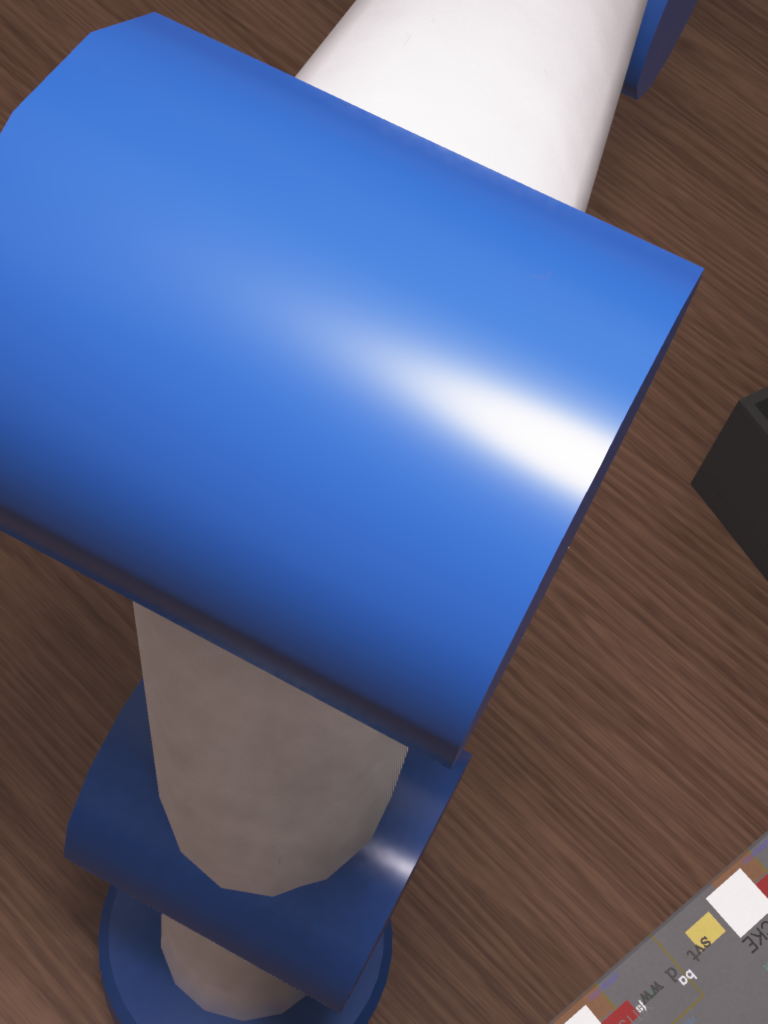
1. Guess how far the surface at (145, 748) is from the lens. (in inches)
16.7 inches
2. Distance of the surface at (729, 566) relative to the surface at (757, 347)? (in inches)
5.8 inches
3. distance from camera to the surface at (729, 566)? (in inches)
29.2 inches
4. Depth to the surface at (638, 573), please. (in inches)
28.8 inches
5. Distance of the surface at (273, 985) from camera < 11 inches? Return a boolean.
false
